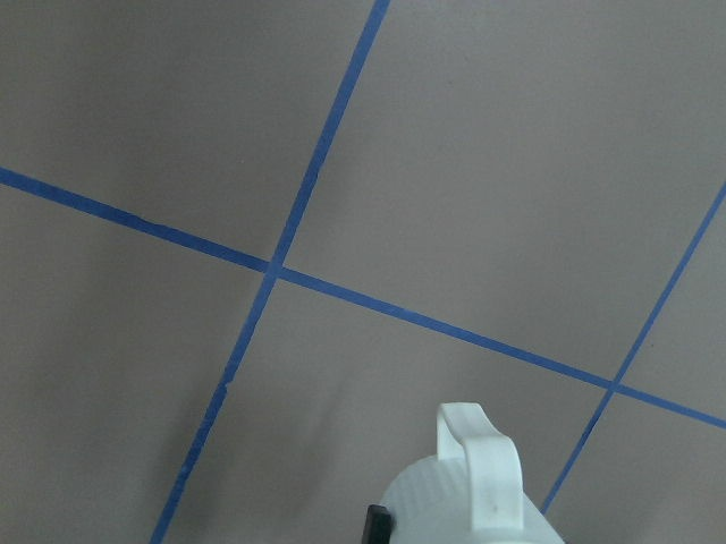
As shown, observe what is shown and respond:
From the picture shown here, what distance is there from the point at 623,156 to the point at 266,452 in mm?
412

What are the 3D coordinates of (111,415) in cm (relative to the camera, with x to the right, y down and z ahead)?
(-19.1, 10.7, 40.0)

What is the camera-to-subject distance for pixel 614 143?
47.1cm

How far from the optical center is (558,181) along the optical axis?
1.524 feet

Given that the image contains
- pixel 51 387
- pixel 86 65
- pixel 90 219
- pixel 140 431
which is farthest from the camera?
pixel 140 431

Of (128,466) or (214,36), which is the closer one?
(214,36)

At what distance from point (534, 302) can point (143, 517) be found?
0.389 metres

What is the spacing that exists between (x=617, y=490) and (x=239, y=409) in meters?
0.462

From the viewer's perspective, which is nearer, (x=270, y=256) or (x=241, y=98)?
(x=241, y=98)

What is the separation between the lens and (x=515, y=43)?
41.3 cm

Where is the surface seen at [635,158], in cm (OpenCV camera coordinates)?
(24.9, -10.7, 48.3)

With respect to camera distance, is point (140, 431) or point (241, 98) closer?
point (241, 98)

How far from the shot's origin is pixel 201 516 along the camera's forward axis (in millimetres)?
450

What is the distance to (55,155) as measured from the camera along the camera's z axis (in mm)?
338

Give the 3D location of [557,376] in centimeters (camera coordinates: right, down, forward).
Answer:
(19.6, 10.3, 53.3)

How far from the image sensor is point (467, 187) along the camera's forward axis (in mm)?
438

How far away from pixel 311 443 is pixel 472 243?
0.225m

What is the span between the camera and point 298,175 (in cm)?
39.1

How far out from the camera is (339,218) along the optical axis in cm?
41.1

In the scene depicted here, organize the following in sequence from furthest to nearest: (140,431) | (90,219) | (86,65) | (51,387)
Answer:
(140,431), (51,387), (90,219), (86,65)

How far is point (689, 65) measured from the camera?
0.470 metres

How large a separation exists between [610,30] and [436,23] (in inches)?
6.26

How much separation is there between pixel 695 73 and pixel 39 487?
0.651 meters
